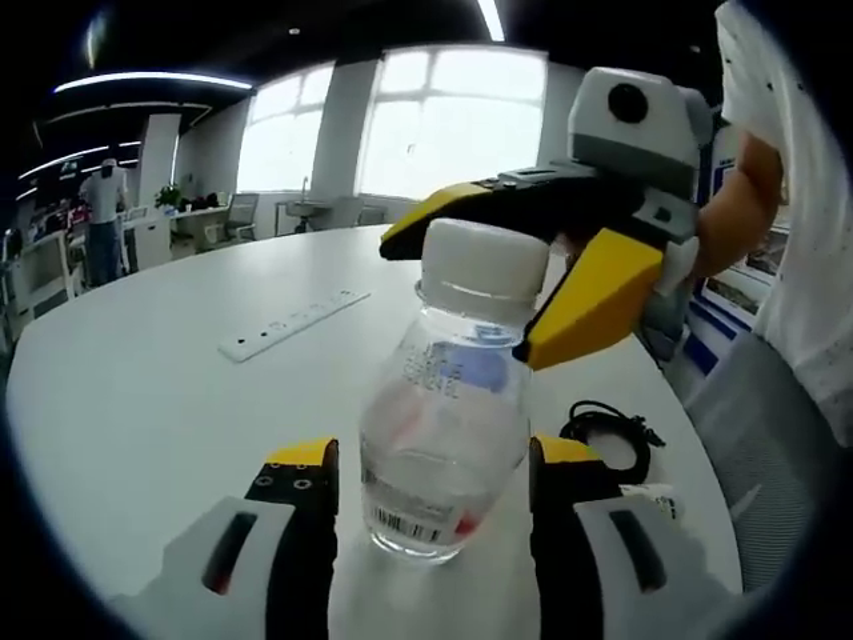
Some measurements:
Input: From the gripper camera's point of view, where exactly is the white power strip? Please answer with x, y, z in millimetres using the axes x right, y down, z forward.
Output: (-192, 12, 351)
